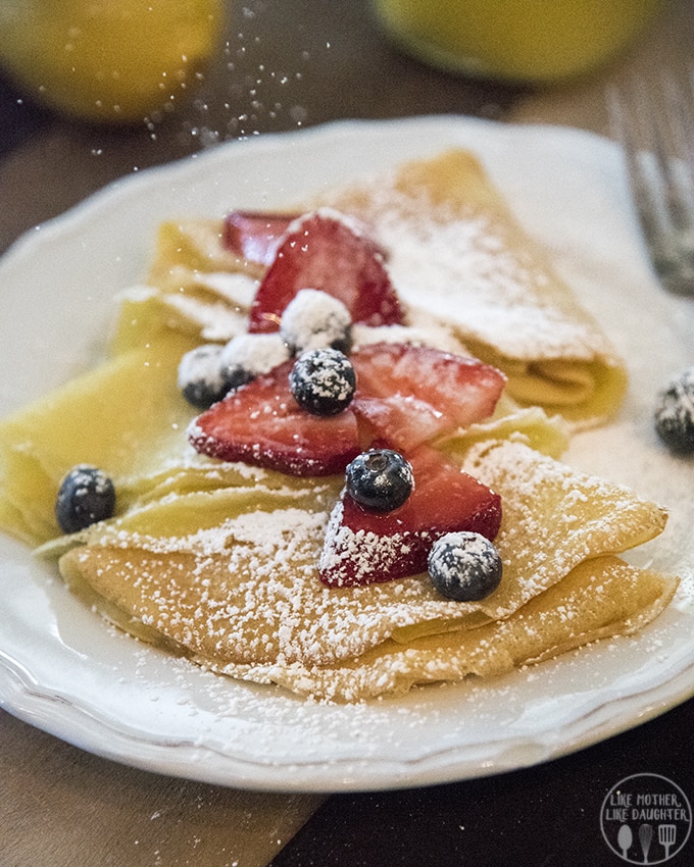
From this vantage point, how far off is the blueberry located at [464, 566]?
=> 275 millimetres.
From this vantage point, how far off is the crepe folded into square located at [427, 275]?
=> 367 millimetres.
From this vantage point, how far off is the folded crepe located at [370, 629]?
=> 277 millimetres.
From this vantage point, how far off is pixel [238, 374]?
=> 324 millimetres.
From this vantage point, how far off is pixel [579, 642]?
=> 276 millimetres.
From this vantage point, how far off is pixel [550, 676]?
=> 270 millimetres.
